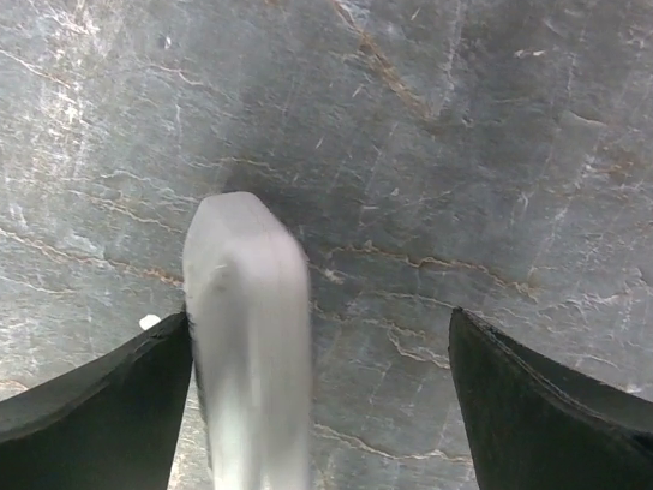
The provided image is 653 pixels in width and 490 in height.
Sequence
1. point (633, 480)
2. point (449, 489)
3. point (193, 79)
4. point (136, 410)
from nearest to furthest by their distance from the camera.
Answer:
1. point (633, 480)
2. point (136, 410)
3. point (193, 79)
4. point (449, 489)

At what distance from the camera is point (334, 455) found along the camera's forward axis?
0.17 metres

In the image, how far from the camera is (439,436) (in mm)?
174

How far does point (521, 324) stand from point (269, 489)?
90 mm

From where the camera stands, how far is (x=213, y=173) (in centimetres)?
13.7

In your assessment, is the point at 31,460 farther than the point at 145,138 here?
No

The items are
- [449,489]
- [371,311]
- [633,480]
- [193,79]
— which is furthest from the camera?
[449,489]

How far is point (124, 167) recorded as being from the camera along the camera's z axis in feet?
0.44

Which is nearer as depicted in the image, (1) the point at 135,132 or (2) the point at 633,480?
(2) the point at 633,480

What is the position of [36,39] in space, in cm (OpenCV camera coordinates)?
(-6.8, -4.8, 12.2)

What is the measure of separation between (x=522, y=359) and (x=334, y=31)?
8.6 centimetres

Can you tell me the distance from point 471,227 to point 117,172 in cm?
9.7

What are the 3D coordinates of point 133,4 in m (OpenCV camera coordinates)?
(-0.045, -0.056, 0.121)

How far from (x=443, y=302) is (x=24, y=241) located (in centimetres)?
12.0

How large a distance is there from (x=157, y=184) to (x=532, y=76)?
0.329ft

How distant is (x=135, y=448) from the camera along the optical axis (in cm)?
10.1

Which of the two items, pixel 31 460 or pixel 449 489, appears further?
pixel 449 489

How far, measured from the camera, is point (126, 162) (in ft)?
0.44

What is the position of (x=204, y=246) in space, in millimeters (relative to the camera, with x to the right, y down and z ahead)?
(-30, 1, 130)

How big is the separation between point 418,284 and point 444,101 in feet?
0.17

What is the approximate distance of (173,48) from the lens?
4.92 inches

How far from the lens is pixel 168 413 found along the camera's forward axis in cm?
12.2

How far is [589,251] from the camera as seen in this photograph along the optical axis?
152 millimetres
